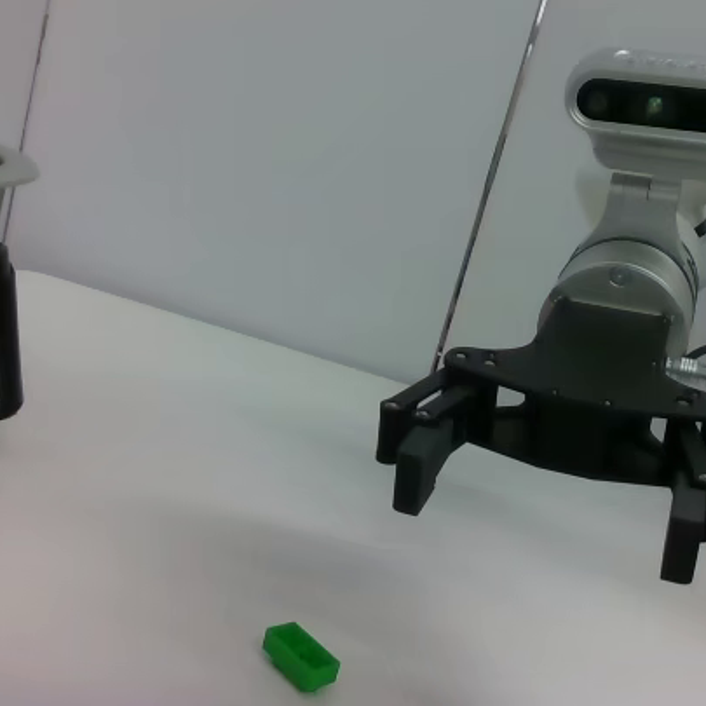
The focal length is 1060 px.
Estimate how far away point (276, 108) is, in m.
0.846
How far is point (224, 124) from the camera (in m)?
0.854
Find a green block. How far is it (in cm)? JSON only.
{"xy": [291, 649], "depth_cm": 43.1}
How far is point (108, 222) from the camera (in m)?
0.883
